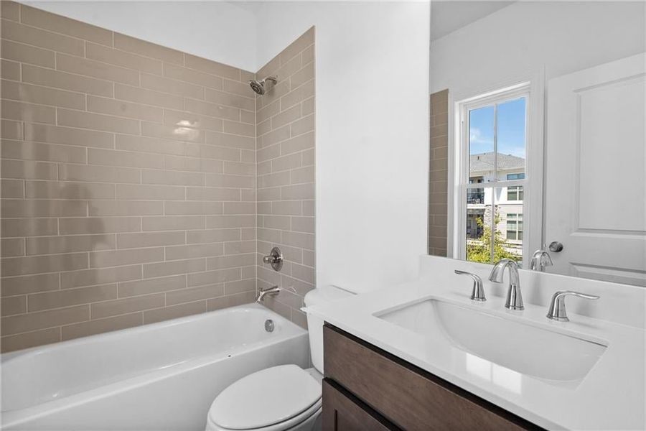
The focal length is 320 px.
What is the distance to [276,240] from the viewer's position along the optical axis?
7.36ft

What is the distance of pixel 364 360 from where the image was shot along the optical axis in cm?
77

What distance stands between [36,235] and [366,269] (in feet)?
5.82

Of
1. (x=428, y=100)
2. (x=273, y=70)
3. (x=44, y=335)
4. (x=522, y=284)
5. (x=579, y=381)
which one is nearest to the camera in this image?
(x=579, y=381)

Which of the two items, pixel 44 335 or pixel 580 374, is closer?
pixel 580 374

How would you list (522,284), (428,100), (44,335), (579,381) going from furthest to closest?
1. (44,335)
2. (428,100)
3. (522,284)
4. (579,381)

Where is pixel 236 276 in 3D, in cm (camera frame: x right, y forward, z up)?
(-64, 239, -46)

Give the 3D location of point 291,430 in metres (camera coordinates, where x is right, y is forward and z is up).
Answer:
(-0.11, 1.17, -0.78)

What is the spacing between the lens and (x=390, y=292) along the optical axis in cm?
110

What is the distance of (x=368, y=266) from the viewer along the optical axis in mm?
1567

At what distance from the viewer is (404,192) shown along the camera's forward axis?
138 centimetres

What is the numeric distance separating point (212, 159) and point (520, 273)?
1.97m

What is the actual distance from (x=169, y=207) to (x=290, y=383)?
4.52 feet

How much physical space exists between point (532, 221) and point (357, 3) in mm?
1302

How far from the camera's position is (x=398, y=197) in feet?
4.63

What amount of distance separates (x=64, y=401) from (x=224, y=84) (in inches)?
78.8

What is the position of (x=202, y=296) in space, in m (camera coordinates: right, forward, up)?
(-0.85, 2.24, -0.57)

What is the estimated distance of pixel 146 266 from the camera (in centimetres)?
204

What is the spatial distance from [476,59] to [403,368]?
1054 millimetres

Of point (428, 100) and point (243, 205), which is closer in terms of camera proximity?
point (428, 100)

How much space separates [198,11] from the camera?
7.22 feet

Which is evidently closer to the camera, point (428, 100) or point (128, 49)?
point (428, 100)

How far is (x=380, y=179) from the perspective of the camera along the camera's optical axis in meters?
1.49
